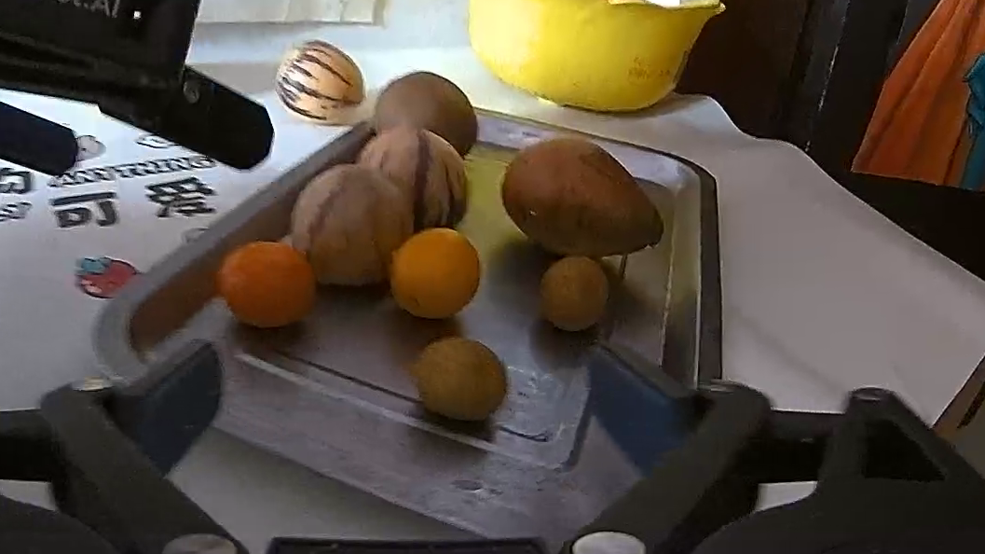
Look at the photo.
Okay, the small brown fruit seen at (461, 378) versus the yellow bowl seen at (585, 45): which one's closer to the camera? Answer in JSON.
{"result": "small brown fruit"}

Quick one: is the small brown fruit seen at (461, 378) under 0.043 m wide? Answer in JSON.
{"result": true}

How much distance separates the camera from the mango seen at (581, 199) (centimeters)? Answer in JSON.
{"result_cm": 28.7}

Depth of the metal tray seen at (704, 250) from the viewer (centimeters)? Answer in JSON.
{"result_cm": 29.9}

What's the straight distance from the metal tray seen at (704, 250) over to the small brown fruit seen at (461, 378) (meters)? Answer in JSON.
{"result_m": 0.154}

